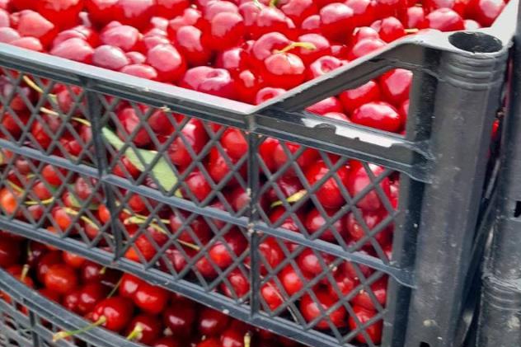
How far is the green leaf at <146, 162> away from the spot at pixel <426, 105>, in millimeters? Just the number.

180

How far is the spot at pixel <108, 302> away from the spot at pixel <418, 156>, in millimeters? Just the number.

251

Depth to the spot at pixel <108, 302>, please. (Unit: millimeters) Just the number.

675

the depth at the green leaf at <146, 162>, in millimeters? Just the number.

618

Guess how far the spot at pixel <418, 156> is from the lens. (Unit: millimeters) Just the number.

562

Need depth of the spot at pixel <120, 166> from the camera. (Unit: millimeters) Just the number.

627

